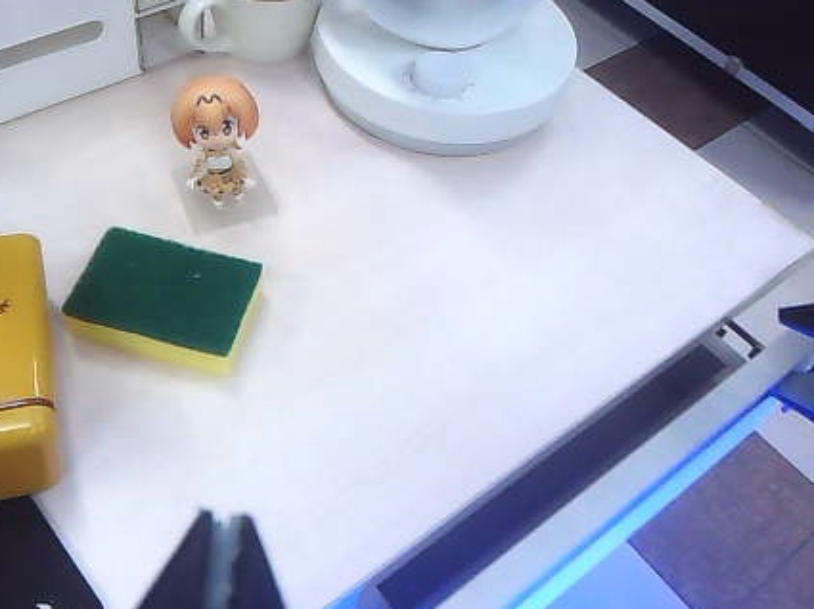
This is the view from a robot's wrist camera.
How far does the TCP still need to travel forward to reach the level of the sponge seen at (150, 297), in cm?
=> About 35.4 centimetres.
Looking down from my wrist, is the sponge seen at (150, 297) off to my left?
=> Yes.
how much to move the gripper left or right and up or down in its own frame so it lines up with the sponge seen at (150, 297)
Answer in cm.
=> 8.9 centimetres to the left, then 23.3 centimetres down.
